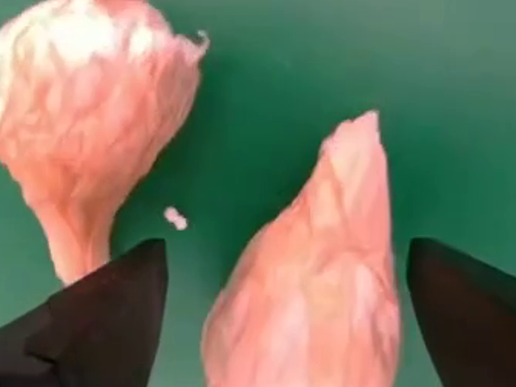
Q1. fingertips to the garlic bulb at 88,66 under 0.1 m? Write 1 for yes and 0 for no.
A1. 1

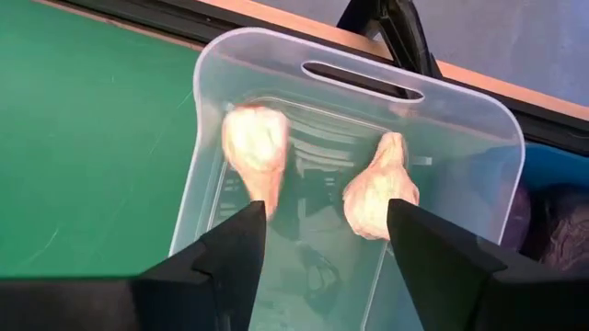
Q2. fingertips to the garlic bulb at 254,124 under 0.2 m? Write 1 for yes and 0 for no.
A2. 1

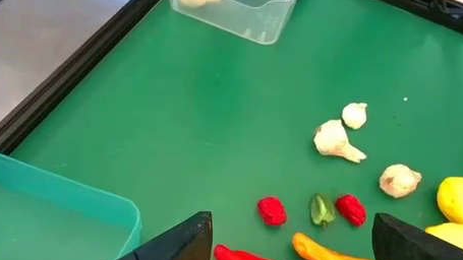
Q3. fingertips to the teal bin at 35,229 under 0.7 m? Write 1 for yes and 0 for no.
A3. 1

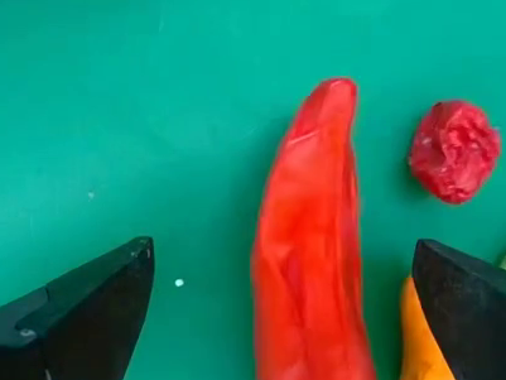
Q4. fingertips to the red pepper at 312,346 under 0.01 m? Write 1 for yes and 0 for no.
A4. 0

